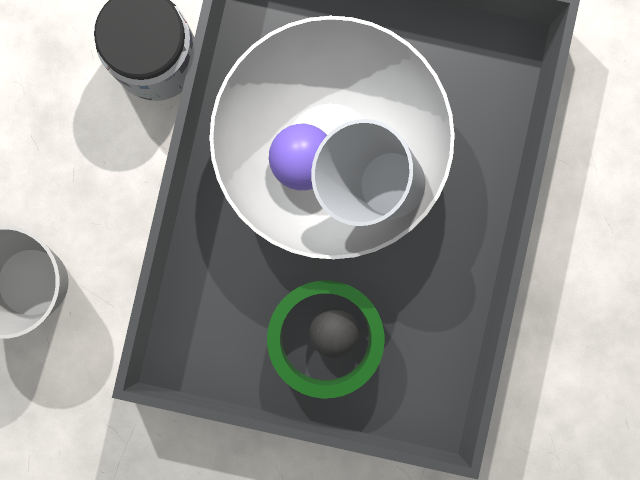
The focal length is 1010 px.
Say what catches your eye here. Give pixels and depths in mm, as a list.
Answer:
- ball [295,155]: 831 mm
- bowl [325,95]: 888 mm

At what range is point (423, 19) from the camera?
0.897m

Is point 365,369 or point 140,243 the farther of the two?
point 140,243

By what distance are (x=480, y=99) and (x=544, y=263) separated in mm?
155

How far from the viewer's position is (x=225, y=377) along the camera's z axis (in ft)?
2.894

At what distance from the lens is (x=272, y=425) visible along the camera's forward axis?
80.9 centimetres

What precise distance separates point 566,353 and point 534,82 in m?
0.240

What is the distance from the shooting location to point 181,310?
0.885m

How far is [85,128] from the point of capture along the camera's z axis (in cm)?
89.5

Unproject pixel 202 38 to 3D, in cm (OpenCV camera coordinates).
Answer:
(-9.6, -16.4, 82.3)

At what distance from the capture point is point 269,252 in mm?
887

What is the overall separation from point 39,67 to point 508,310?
460mm

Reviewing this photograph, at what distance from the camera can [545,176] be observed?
89.4 cm

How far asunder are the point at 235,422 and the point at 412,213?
22.3 cm

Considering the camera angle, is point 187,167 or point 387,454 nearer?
point 387,454

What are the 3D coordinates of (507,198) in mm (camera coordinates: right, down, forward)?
(165, -37, 890)

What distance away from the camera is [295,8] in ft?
2.943
